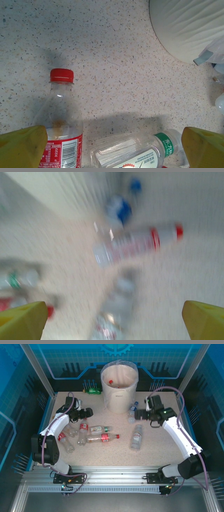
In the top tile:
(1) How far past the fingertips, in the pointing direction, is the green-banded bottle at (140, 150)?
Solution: Around 2.4 in to go.
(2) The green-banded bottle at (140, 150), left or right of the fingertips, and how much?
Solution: It's 1.5 in right.
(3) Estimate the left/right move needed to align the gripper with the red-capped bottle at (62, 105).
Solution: Maybe 2.6 in left.
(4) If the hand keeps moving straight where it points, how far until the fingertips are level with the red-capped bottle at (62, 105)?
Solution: Around 3.0 in forward.
